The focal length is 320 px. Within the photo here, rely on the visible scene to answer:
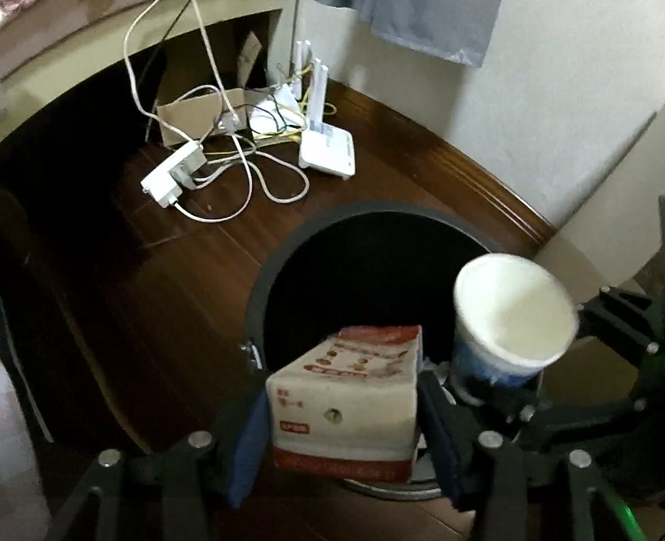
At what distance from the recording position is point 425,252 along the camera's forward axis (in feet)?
1.045

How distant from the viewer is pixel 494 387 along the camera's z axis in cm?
14.8

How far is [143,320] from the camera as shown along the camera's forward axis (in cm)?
43.7

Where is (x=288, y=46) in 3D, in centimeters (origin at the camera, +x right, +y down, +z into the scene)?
(-11.9, -58.9, 68.5)

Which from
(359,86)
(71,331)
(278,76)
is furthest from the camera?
(278,76)

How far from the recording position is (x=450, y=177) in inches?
25.49

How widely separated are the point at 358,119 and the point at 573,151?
19.38 inches

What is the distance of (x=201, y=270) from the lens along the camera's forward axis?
19.43 inches

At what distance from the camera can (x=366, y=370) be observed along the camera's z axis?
11.2 cm

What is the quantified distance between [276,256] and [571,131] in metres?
0.543

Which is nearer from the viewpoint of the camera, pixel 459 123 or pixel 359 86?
pixel 459 123

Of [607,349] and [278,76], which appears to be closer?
[607,349]

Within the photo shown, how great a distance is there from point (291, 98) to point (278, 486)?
0.808 meters

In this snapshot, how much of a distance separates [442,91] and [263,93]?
434 millimetres

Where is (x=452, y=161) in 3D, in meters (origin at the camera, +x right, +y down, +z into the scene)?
(0.256, -0.240, 0.635)

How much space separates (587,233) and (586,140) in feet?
0.572

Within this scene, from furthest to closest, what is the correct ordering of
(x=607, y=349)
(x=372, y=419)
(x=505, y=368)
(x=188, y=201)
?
(x=188, y=201) > (x=607, y=349) > (x=505, y=368) > (x=372, y=419)

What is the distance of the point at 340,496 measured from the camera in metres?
0.353

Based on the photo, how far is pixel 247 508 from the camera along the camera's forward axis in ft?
1.079

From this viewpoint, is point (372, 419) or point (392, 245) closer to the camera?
point (372, 419)

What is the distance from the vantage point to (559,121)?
0.414m

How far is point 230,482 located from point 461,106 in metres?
0.676

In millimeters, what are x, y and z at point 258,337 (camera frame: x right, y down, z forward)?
(-50, 44, 206)
